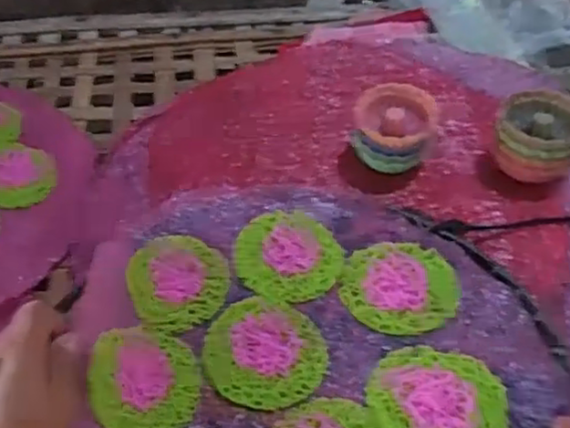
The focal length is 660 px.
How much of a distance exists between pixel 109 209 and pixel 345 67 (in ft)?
0.914

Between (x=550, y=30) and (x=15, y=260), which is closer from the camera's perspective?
(x=15, y=260)

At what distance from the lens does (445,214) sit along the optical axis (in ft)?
1.815

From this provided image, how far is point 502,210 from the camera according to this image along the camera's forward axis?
1.813 ft

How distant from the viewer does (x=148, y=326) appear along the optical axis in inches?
18.56

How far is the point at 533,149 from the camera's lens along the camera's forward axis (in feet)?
1.767

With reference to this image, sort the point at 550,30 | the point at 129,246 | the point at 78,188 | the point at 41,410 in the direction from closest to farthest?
1. the point at 41,410
2. the point at 129,246
3. the point at 78,188
4. the point at 550,30

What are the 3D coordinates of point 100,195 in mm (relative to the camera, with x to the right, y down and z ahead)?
(-161, -16, 560)

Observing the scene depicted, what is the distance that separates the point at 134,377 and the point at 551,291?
0.288 metres

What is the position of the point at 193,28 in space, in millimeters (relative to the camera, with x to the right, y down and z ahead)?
(-109, -220, 766)

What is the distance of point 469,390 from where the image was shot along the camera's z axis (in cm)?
44.4

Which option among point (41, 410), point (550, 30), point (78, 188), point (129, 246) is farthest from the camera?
point (550, 30)

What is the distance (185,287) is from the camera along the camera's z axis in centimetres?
49.2

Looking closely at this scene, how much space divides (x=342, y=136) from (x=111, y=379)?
1.002 ft

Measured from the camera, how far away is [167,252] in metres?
0.509

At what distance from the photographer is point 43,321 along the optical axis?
1.270 ft

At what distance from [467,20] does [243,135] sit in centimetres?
28.1

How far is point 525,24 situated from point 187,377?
0.520 meters

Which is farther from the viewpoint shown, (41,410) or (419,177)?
(419,177)

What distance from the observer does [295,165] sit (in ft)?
1.932

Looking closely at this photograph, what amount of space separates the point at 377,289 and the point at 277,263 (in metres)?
0.073

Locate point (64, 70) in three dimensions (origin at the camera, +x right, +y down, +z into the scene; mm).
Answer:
(-244, -159, 697)
